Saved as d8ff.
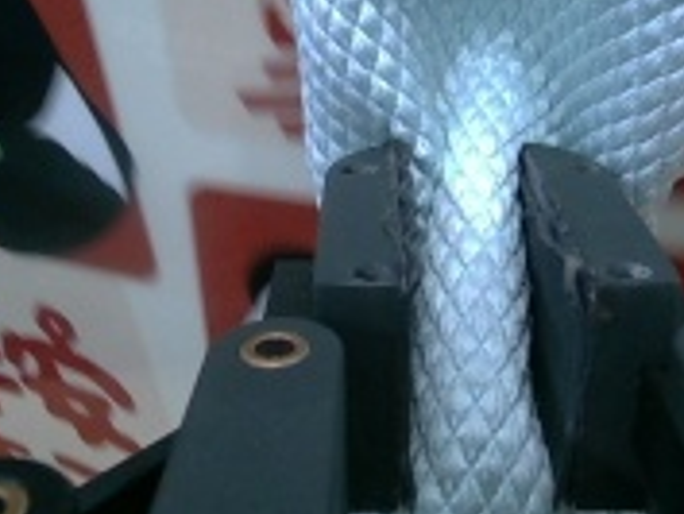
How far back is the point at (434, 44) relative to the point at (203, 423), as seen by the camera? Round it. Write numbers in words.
Three centimetres.
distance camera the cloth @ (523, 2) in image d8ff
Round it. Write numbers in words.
Ten centimetres.
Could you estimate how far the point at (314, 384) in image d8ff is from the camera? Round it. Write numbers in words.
Seven centimetres.
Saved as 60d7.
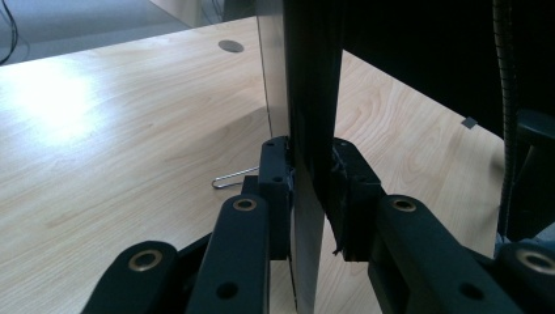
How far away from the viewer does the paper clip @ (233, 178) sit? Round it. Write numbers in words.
Thirty-two centimetres.
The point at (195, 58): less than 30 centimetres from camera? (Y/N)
N.
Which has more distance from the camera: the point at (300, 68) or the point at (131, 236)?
The point at (131, 236).
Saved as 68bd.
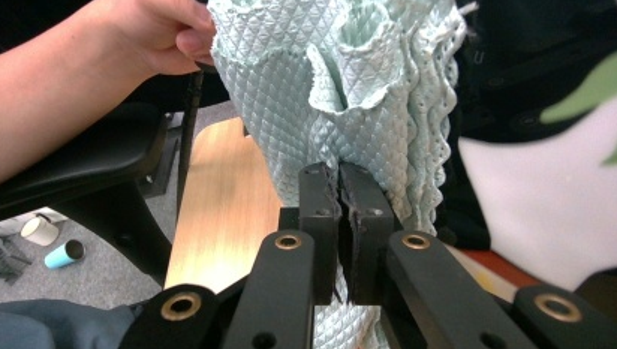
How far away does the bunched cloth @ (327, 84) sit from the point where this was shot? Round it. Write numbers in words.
Nine centimetres.
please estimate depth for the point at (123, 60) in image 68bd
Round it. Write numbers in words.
Twenty-three centimetres.
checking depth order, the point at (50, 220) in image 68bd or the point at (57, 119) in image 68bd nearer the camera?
The point at (57, 119) in image 68bd.
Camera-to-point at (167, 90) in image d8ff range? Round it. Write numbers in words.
Eighteen centimetres.
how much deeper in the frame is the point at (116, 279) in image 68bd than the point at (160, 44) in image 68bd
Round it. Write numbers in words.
Eighty-eight centimetres.
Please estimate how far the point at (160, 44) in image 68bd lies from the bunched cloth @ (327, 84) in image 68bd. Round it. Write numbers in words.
Eighteen centimetres.
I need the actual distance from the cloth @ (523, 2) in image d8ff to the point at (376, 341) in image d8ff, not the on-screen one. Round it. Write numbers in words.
Five centimetres.
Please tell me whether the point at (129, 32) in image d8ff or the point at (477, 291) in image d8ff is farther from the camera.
The point at (129, 32) in image d8ff.
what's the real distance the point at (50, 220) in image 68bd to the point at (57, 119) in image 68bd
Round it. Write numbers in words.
One hundred forty-two centimetres.
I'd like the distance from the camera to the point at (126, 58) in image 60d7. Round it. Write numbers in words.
Forty-three centimetres.
